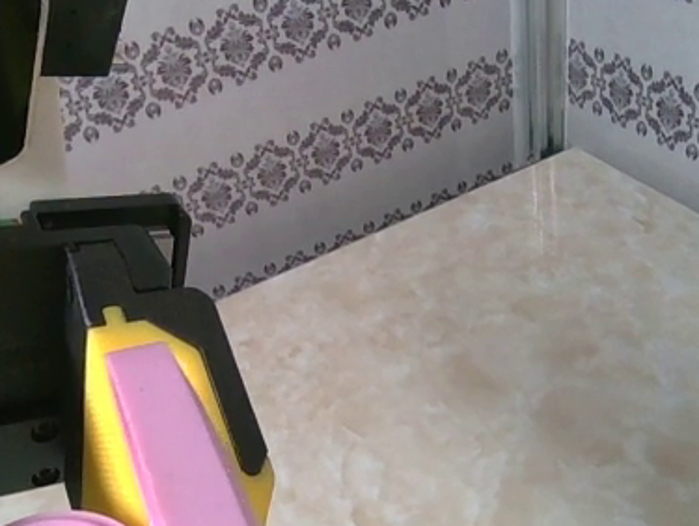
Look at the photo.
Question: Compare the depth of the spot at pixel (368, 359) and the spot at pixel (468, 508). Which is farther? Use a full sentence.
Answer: Between the spot at pixel (368, 359) and the spot at pixel (468, 508), the greater distance from the camera belongs to the spot at pixel (368, 359).

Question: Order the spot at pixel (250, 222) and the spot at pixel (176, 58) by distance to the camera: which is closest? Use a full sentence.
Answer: In the depth comparison of the spot at pixel (250, 222) and the spot at pixel (176, 58), the closer one is the spot at pixel (176, 58).

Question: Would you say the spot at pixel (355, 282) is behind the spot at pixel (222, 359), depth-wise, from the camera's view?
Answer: Yep

